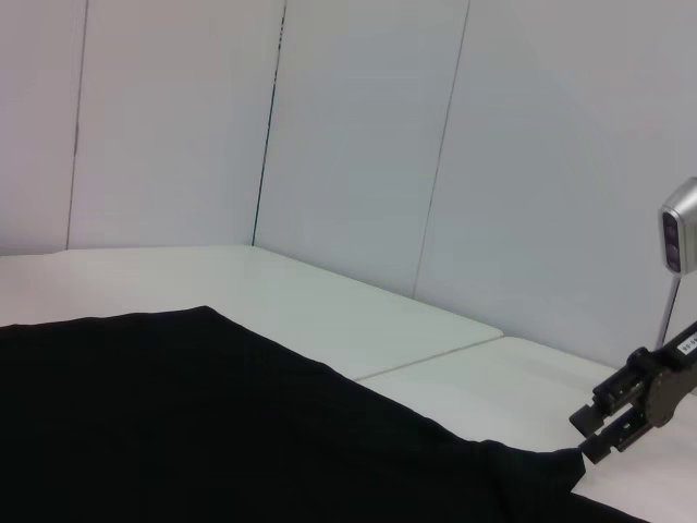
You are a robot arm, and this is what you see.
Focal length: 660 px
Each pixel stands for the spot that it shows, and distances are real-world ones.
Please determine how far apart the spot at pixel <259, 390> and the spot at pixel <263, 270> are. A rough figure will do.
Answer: About 519 mm
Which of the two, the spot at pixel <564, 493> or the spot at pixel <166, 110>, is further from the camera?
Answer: The spot at pixel <166, 110>
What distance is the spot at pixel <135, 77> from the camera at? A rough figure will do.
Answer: About 1035 mm
